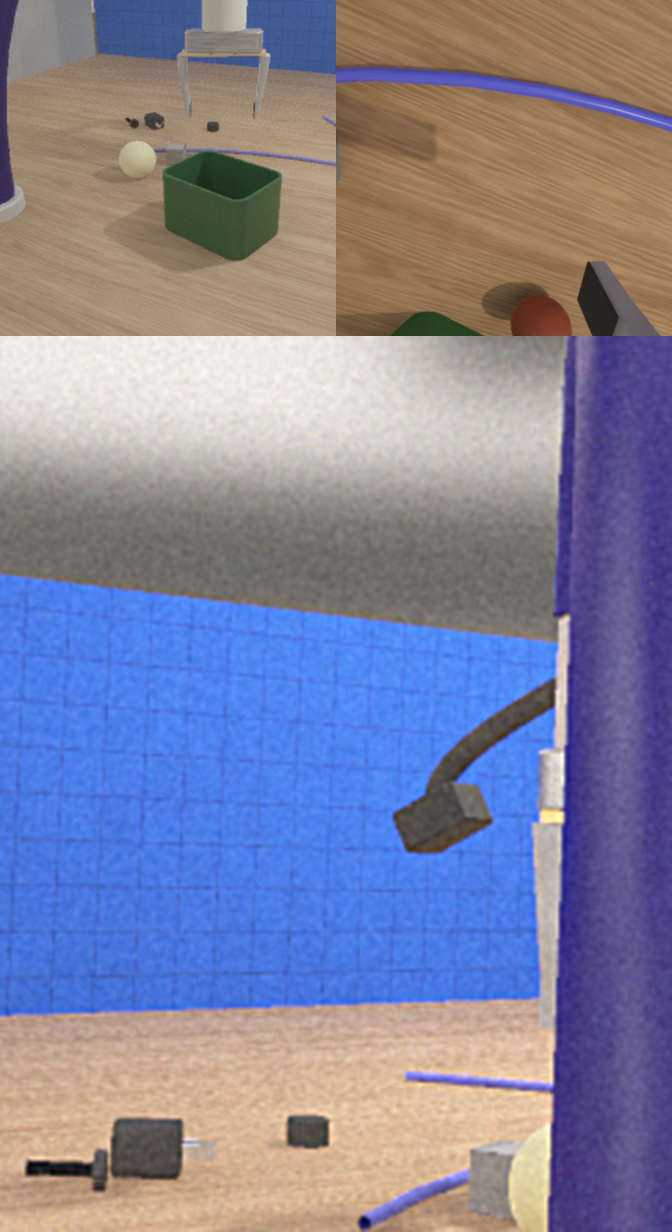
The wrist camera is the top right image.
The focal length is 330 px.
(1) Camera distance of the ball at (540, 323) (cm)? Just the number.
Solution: 21.5
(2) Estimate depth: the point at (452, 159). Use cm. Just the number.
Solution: 18.4
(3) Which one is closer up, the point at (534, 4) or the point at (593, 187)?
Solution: point at (534, 4)
